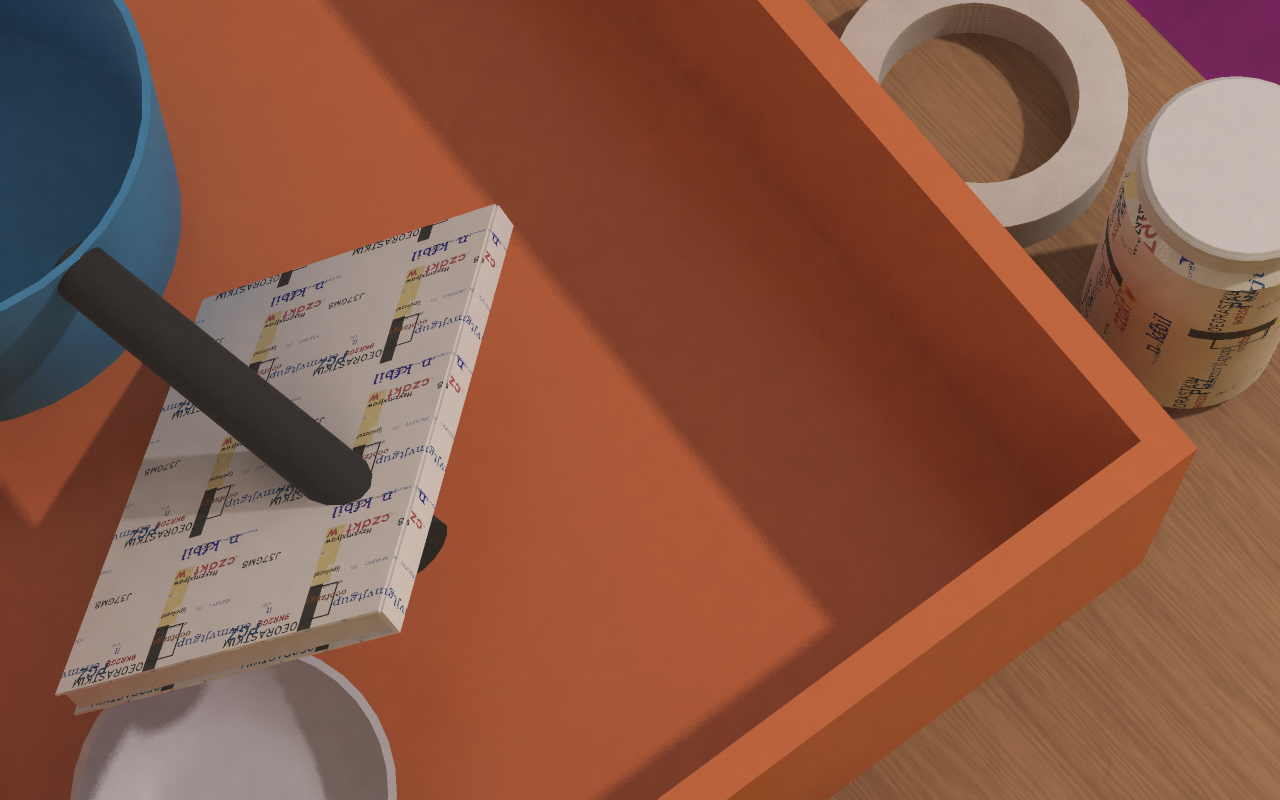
Query: The book seen at (248, 534) — depth? Answer in inches. Format: JSON
Result: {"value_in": 39.5}
Query: How far away from the viewer does the surface at (609, 470) sit? Answer in inches. Format: JSON
Result: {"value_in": 43.9}
Query: how far away is the jar seen at (1195, 246) from the camera in this shot
Answer in inches. Format: JSON
Result: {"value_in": 39.6}
Query: What is the depth value of the surface at (402, 397)? Answer in inches. Format: JSON
Result: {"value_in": 39.8}
Query: Checking: how far is the surface at (799, 17) from my camera right now? Answer in inches. Format: JSON
Result: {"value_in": 41.4}
Query: What distance separates the surface at (1028, 479) from the camera? Answer in inches. Format: JSON
Result: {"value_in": 43.9}
